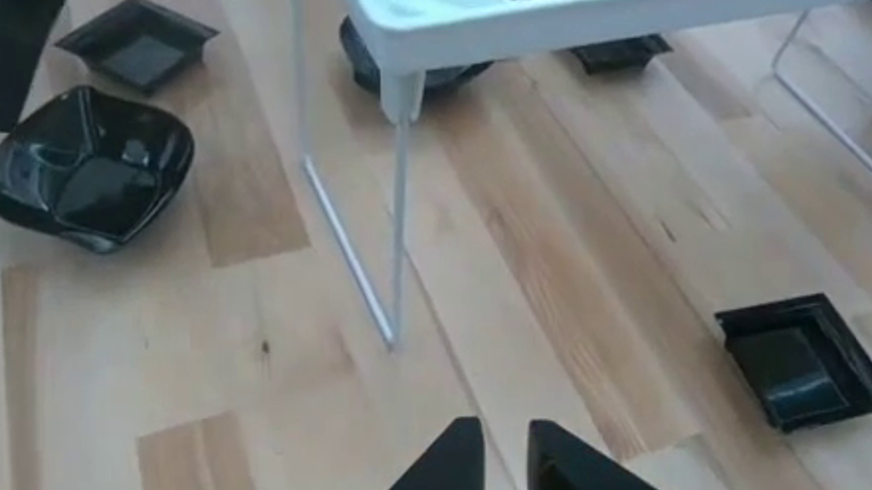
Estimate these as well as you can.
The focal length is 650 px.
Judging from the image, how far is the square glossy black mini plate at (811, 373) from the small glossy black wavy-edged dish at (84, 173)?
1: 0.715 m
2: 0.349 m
2
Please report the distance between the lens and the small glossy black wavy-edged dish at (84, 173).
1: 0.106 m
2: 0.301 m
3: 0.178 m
2
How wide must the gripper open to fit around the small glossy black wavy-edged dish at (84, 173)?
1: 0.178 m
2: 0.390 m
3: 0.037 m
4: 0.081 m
4
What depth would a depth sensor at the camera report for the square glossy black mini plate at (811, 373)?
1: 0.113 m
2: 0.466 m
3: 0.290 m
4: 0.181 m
3
